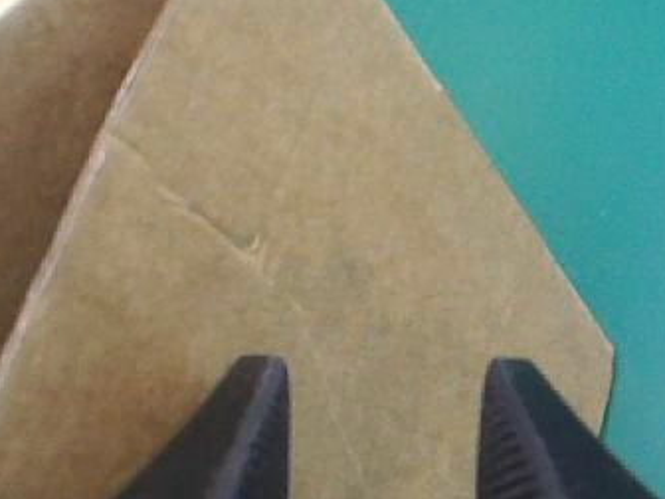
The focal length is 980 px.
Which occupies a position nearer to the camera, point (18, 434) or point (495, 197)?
point (18, 434)

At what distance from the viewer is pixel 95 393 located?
4.37 inches

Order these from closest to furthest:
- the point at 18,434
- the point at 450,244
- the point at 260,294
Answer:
the point at 18,434, the point at 260,294, the point at 450,244

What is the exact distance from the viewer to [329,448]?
5.90 inches

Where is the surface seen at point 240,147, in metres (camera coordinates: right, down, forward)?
(-0.012, -0.013, 0.128)

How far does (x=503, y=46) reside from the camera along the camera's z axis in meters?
0.320

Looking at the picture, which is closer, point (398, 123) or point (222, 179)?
point (222, 179)

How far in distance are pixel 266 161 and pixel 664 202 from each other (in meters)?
0.172

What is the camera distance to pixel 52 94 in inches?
4.38

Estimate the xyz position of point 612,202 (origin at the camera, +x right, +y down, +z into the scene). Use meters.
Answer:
(0.080, -0.013, 0.278)

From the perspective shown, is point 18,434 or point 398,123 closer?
point 18,434

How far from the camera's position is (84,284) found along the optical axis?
109 mm

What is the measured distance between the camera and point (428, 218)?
171 millimetres

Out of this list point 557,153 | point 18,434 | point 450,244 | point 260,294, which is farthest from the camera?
point 557,153

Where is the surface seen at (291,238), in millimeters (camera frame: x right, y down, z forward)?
(-6, -2, 138)

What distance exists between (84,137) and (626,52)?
22.3cm

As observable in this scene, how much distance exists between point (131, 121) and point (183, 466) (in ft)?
0.133

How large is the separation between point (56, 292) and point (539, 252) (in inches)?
5.19

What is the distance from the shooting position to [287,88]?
0.135 meters

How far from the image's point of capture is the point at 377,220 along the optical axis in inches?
6.17

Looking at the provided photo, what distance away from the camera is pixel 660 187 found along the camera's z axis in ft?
0.896

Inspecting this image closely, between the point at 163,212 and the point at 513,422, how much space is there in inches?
1.86

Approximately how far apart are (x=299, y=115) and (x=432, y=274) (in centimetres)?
4.8
